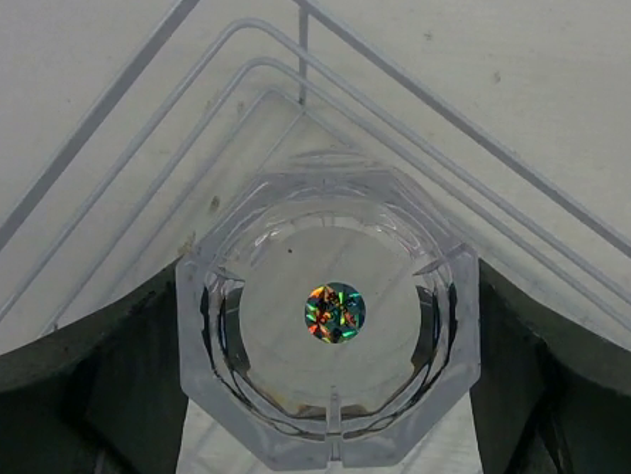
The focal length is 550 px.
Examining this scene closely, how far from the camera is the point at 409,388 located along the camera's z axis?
0.14 m

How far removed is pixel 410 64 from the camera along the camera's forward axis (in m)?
0.29

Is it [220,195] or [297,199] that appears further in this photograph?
[220,195]

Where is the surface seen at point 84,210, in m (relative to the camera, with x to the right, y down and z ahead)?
(-0.123, -0.014, 0.306)

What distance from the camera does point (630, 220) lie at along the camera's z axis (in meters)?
0.29

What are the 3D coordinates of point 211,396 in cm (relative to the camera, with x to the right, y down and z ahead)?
(-2.4, 3.8, 13.6)

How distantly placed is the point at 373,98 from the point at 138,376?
0.754ft

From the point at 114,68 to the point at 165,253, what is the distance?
10.5 centimetres

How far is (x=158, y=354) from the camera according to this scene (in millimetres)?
108

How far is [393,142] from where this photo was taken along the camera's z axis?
0.30 m

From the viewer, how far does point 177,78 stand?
30.3cm

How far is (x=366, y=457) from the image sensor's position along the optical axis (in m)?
0.13

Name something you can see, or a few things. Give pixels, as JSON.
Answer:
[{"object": "clear tumbler", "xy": [328, 312]}]

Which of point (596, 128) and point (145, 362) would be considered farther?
point (596, 128)

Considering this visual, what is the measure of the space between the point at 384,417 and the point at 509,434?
4.2 centimetres

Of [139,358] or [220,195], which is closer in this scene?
[139,358]

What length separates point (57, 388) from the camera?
0.244 feet

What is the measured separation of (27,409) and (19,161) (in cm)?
28.1
